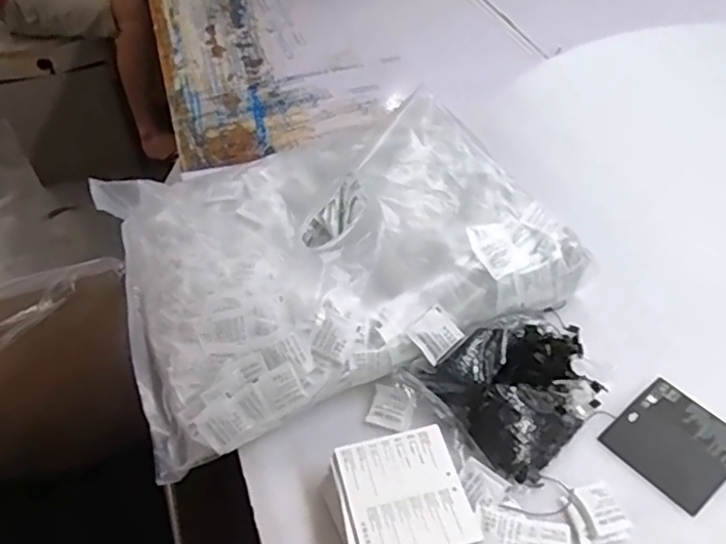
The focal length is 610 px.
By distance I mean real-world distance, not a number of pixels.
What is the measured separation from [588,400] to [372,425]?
197mm

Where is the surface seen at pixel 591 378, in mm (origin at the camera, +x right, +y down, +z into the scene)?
(210, 99, 583)

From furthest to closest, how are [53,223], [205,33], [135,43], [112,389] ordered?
[53,223] → [135,43] → [205,33] → [112,389]

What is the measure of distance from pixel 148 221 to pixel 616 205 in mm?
605

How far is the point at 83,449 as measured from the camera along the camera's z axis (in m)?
1.071

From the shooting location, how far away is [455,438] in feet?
1.781

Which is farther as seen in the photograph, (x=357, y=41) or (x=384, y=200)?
(x=357, y=41)

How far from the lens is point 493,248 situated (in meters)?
0.615

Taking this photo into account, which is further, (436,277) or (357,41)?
(357,41)

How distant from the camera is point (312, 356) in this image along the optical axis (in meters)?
0.547

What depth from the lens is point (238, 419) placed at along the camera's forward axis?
534 millimetres

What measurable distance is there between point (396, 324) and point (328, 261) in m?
0.088

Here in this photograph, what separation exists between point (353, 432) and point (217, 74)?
720 mm

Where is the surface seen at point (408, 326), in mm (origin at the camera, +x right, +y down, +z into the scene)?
(41, 50, 569)

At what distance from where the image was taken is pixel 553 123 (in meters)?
0.867

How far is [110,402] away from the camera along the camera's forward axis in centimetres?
104.4

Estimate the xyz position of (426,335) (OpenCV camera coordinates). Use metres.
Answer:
(0.057, 0.058, 0.565)

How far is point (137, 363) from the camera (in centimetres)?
58.7

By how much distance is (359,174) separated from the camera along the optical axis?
0.678 metres

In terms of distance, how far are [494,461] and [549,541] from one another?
7.2cm

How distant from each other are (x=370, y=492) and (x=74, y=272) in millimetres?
656

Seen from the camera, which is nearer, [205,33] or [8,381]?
[8,381]

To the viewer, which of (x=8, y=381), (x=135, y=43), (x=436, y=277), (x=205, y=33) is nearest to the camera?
(x=436, y=277)
